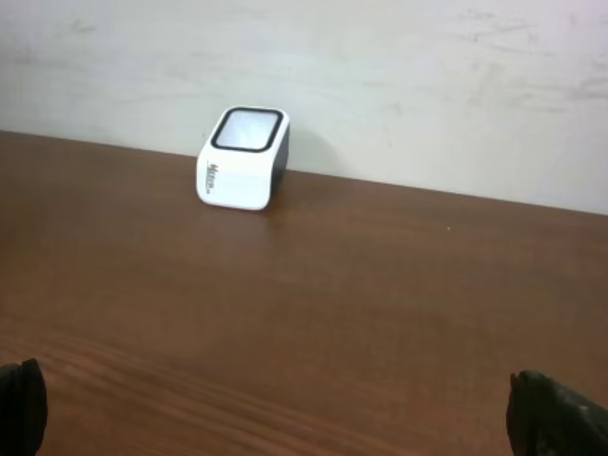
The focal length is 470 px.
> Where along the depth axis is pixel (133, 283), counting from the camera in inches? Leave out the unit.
16.4
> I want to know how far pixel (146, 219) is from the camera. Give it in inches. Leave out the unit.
20.6
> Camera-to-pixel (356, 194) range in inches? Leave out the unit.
23.6
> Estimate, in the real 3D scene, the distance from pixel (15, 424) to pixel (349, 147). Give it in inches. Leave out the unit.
22.4
